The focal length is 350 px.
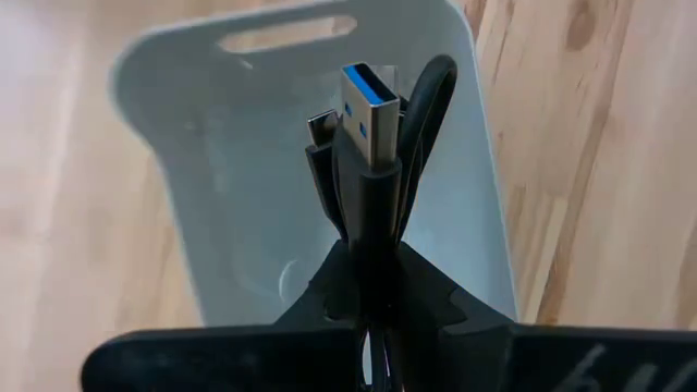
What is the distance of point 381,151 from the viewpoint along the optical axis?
0.07m

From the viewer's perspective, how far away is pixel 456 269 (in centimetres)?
22.7

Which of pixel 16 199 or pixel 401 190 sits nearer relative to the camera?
pixel 401 190

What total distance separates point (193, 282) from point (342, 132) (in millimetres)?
174

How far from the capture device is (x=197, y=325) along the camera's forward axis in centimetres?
22.2

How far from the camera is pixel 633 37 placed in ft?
0.74

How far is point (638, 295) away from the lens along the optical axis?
0.796ft

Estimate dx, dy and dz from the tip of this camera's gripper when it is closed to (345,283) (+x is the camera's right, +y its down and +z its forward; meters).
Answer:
(-0.011, -0.001, -0.034)

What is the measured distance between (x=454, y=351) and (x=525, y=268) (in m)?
0.21

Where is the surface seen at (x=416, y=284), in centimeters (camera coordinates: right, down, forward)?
(1.4, 1.8, 7.6)

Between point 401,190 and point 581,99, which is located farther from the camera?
point 581,99

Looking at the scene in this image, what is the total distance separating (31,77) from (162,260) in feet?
0.42

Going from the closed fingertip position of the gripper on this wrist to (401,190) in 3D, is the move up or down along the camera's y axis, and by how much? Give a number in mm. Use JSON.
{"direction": "up", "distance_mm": 21}

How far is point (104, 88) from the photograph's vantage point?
7.97 inches

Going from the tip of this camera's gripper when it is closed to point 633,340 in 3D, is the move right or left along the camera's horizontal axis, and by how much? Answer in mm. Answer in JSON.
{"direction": "right", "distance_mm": 18}

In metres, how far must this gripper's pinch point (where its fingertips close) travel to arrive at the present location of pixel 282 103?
0.14

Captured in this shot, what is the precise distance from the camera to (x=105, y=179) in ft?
0.68

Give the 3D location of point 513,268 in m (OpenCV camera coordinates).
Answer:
(0.108, 0.046, 0.234)

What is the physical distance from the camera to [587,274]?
9.38 inches

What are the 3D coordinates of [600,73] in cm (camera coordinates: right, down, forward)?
(16.1, -8.1, 22.5)

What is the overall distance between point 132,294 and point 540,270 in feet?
0.86

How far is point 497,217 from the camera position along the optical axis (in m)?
0.22

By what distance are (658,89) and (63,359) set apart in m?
0.42

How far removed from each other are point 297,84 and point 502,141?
0.13 meters
